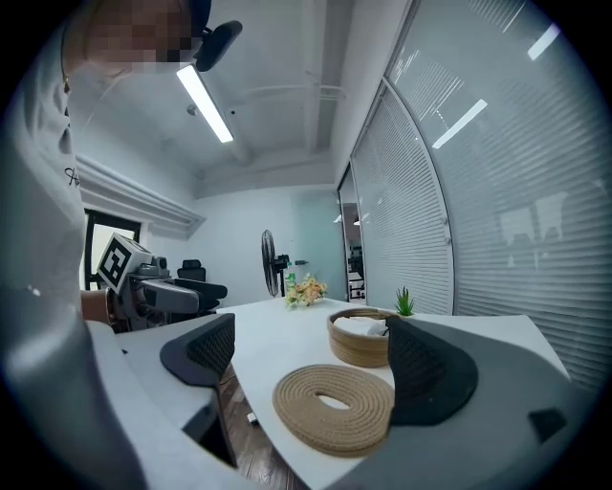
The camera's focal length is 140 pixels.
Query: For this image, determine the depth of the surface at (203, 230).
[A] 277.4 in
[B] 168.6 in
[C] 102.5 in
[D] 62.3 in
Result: C
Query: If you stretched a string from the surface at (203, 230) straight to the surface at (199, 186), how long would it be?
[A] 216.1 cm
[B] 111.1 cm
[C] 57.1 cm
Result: B
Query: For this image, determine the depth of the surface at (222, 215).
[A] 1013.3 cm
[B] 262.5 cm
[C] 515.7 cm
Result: B
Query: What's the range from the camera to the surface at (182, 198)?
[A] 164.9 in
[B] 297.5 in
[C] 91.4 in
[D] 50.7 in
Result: C
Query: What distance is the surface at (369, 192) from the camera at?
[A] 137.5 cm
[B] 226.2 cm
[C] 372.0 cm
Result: A
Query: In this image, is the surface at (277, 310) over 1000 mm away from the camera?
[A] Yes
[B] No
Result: B
